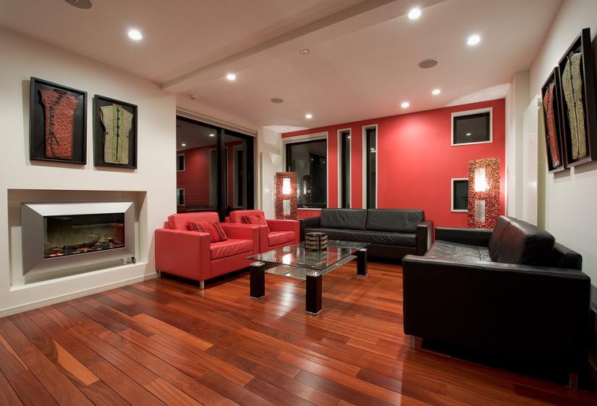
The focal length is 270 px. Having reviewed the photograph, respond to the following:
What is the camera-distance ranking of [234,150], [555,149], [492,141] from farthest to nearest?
1. [234,150]
2. [492,141]
3. [555,149]

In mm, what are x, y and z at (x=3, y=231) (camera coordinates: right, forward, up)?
(-2862, 2646, -278)

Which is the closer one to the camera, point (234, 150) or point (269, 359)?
point (269, 359)

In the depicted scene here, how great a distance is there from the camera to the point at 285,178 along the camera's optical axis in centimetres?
625

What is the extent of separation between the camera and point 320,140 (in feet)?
22.0

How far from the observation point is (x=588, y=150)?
183cm

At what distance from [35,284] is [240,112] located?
13.1ft

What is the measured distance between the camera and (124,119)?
352 cm

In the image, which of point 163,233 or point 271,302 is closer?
point 271,302

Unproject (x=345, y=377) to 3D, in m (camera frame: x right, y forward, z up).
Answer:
(0.29, 1.68, -1.08)

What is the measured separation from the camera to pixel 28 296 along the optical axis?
278cm

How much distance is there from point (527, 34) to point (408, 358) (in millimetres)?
3400

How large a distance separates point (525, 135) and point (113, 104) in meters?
5.26

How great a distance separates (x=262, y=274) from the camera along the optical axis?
300 centimetres

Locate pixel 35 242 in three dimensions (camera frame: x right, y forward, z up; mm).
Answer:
(-2786, 2889, -418)

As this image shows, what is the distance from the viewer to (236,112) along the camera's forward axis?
17.7ft

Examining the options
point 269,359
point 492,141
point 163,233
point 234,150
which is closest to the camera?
point 269,359

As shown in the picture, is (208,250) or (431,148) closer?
(208,250)

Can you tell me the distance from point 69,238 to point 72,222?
0.65ft

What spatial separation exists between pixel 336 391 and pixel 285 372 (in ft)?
1.15

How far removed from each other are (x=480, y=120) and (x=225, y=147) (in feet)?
16.3

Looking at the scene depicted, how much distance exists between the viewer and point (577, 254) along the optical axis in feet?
5.50

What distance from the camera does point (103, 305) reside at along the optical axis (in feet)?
9.40
